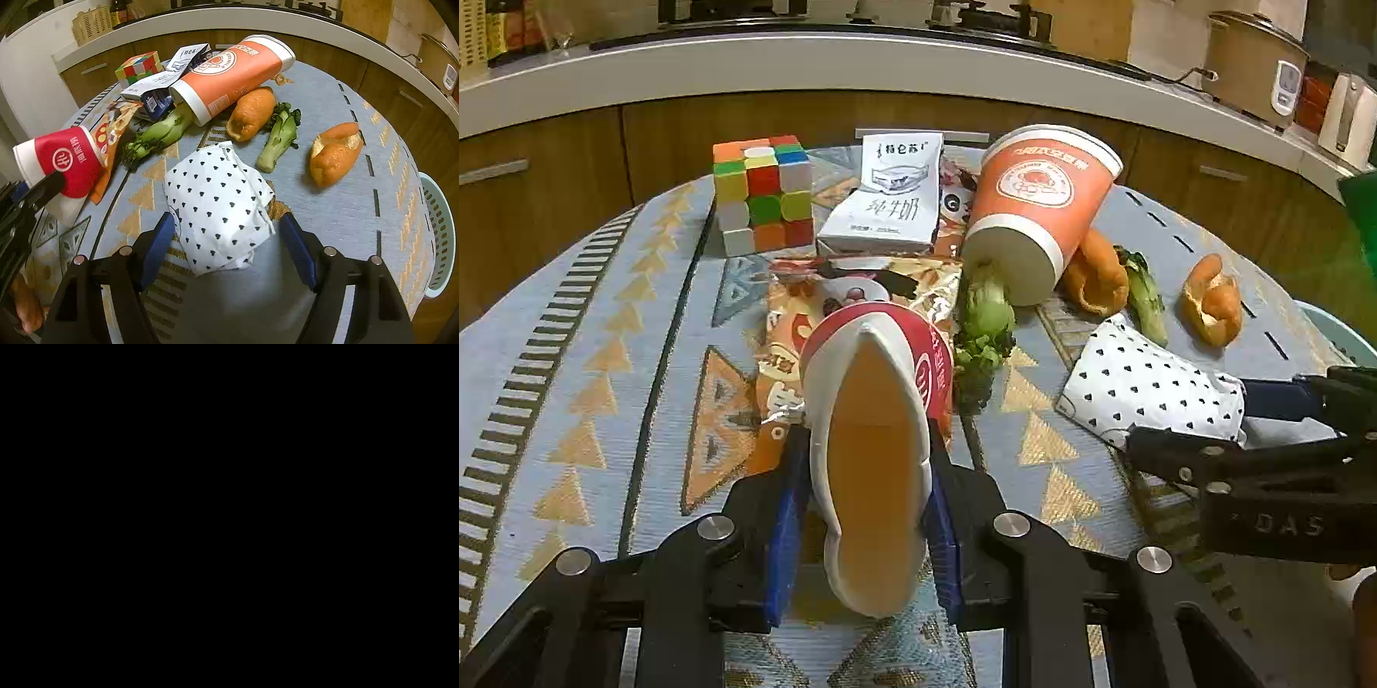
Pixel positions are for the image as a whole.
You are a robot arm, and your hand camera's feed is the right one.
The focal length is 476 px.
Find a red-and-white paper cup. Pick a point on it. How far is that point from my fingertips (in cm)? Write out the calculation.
Where the fingertips would meet: at (865, 444), depth ~ 13.1 cm
Red-and-white paper cup: at (867, 428), depth ~ 9.7 cm
Forward = object depth - fingertip depth = 9.7 - 13.1 = -3.4 cm
Right of the fingertips ~ 0.0 cm
Down from the fingertips ~ -1.2 cm
Straight-line distance = sqrt(forward**2 + right**2 + down**2) = sqrt((-3.4)**2 + 0.0**2 + (-1.2)**2) = 3.6 cm
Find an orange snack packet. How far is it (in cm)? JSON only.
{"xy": [788, 335], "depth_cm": 18.5}
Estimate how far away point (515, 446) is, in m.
0.158
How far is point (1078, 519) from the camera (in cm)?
15.1
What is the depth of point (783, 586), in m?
0.073
